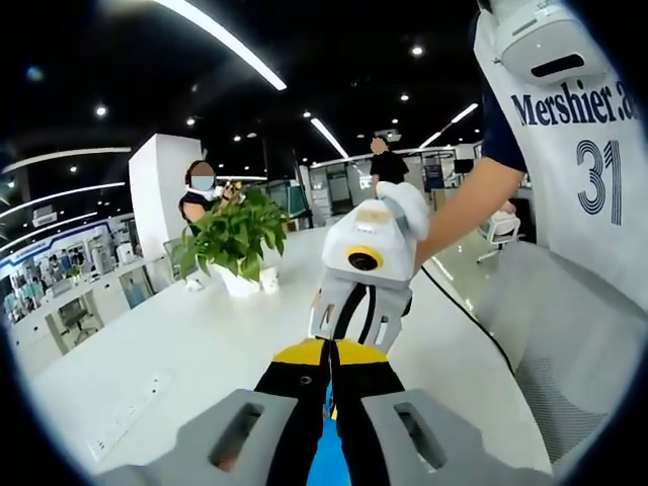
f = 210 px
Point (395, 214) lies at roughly 16cm from the camera.
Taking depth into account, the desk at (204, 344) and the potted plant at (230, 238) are 30cm apart.
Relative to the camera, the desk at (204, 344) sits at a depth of 40cm.
